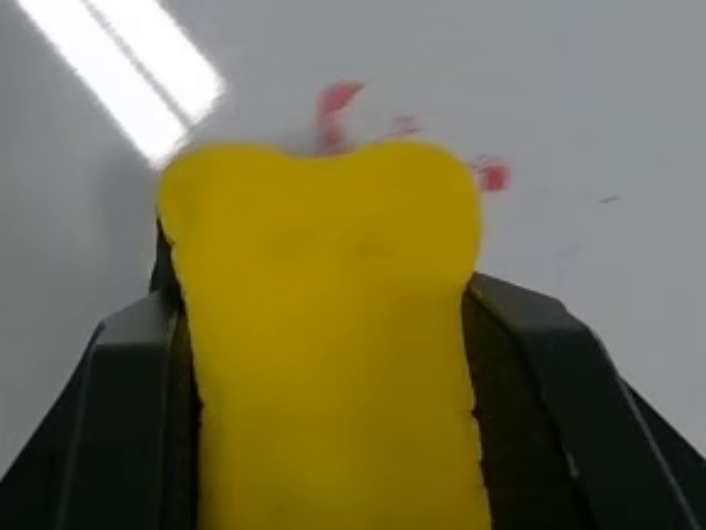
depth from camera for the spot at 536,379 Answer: approx. 79 mm
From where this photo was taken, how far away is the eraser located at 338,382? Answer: approx. 90 mm
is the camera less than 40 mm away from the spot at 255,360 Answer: nope
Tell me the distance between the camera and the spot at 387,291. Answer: approx. 96 mm
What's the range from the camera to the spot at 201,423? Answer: approx. 85 mm
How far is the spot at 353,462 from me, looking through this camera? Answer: approx. 86 mm
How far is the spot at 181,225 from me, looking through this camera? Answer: approx. 95 mm
